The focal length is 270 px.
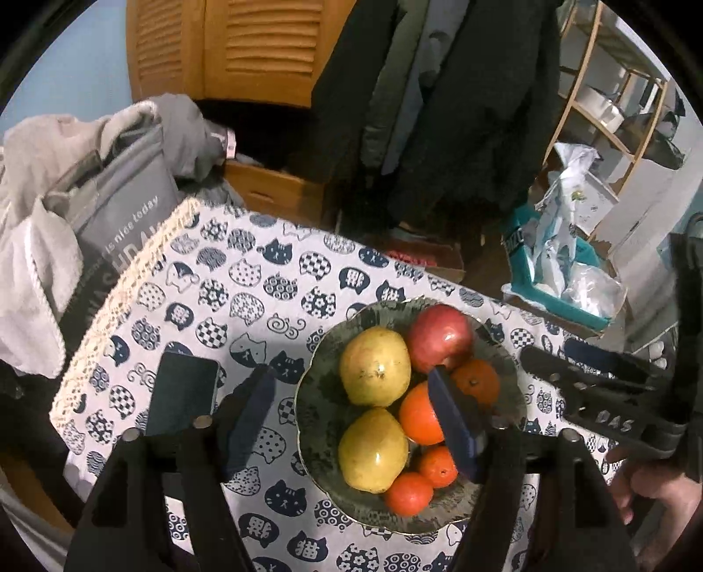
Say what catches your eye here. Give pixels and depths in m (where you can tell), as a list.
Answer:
- red apple (439, 336): 0.237 m
- shelf (615, 97)
- dark phone (184, 391): 0.232 m
- dark patterned bowl (323, 396): 0.273 m

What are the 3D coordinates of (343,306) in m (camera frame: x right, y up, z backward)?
(-0.007, -0.011, -0.323)

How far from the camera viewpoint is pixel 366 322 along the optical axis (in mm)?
300

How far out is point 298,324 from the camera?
307 millimetres

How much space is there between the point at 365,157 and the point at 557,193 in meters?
0.378

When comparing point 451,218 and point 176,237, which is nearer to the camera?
point 176,237

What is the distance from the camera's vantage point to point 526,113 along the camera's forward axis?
32.4cm

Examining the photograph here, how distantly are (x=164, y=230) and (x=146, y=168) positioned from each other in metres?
0.106

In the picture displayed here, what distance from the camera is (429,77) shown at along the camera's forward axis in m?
0.302

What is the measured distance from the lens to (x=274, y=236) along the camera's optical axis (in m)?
0.343

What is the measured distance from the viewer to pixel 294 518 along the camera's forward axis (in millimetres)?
189

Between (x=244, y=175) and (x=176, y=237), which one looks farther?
(x=244, y=175)

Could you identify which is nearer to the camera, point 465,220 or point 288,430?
point 288,430

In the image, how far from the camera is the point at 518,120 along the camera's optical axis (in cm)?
34.6

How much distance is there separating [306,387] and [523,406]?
0.237 metres

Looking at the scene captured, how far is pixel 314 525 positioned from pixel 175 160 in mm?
680

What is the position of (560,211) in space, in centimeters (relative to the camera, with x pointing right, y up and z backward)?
(41.2, 16.5, -38.7)

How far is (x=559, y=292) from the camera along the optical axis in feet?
1.514
